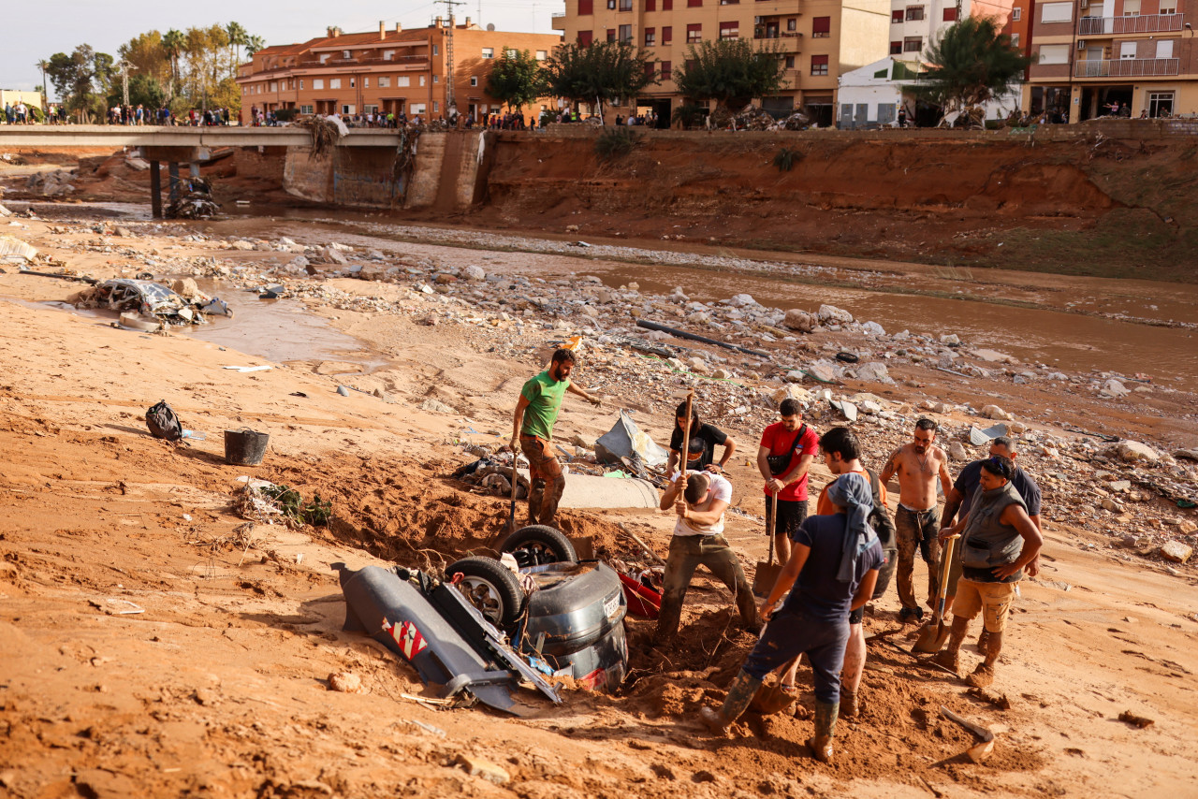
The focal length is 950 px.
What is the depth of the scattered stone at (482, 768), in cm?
375.6
